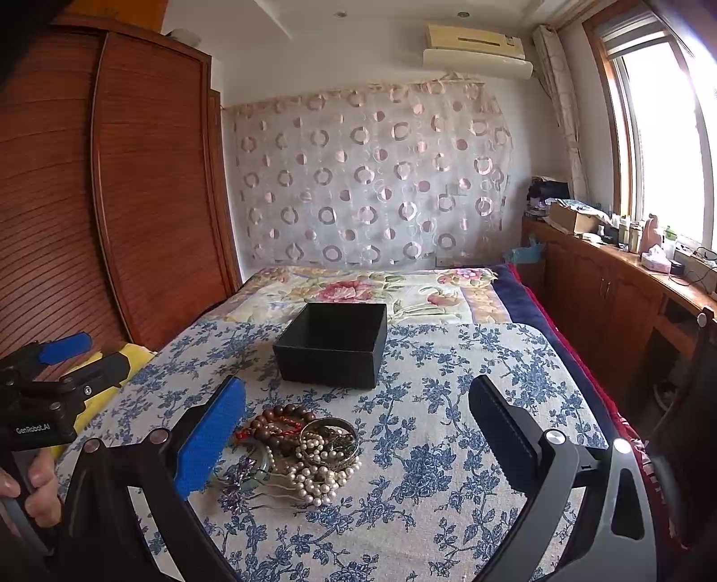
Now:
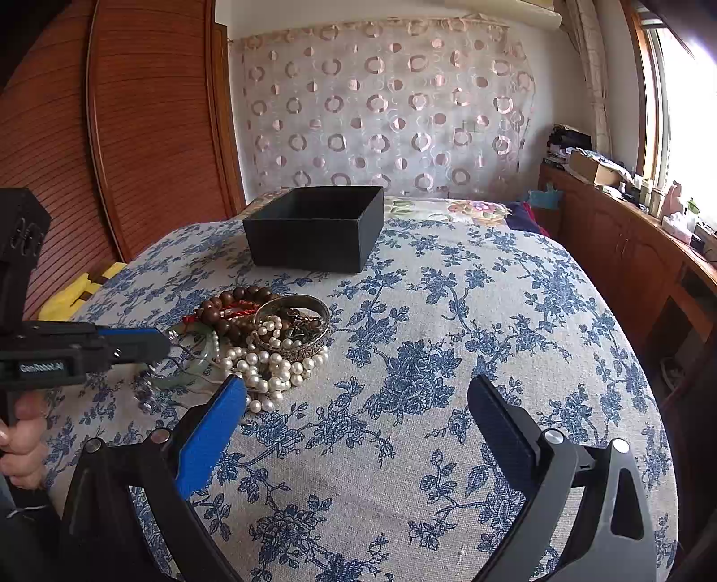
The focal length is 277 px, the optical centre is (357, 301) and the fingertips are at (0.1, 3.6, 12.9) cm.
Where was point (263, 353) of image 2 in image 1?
[313, 467]
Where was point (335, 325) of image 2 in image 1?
[362, 437]
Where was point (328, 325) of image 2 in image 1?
[357, 439]
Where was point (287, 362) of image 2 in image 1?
[331, 472]
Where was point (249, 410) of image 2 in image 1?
[312, 504]
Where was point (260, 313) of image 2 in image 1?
[304, 432]
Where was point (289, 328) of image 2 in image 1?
[329, 443]
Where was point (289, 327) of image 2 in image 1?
[329, 442]
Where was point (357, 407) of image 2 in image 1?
[387, 496]
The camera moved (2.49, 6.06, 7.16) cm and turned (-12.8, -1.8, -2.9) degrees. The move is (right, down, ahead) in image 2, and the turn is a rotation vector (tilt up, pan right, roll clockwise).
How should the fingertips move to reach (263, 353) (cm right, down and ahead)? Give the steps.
In image 1: (313, 467)
Lens distortion: noticeable, but triangulation still works here
Without the rotation = (313, 467) rotated by (12.8, 1.8, 2.9) degrees = (320, 389)
Disparity in x = 320 - 263 = 57 px
Pixels from centre = 320 - 357 = -37 px
Depth = (focal length * move right - pixels from centre * move ahead) / disparity = (277 * 2.49 - (-37) * 7.16) / 57 = (689.73 - (-264.92)) / 57 = 954.65 / 57 = 16.7 cm
Right of the camera ~ -6.0 cm
Down from the camera ~ 3.3 cm
From the fingertips = (right, down, depth) - fingertips = (-6.0, 3.3, 16.7) - (0.1, 3.6, 12.9) = (-6.1, -0.3, 3.8) cm
Between the fingers? no
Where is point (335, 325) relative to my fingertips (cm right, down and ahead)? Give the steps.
In image 1: (362, 437)
Lens distortion: too large to triangulate
Estimated depth ~ 21.4 cm
Right of the camera = (x - centre x) * depth / focal length = (335 - 357) * 21.4 / 277 = -1.7 cm
Down from the camera = (y - centre y) * depth / focal length = (325 - 301) * 21.4 / 277 = 1.9 cm
From the fingertips = (right, down, depth) - fingertips = (-1.7, 1.9, 21.4) - (0.1, 3.6, 12.9) = (-1.8, -1.7, 8.5) cm
Between the fingers? no
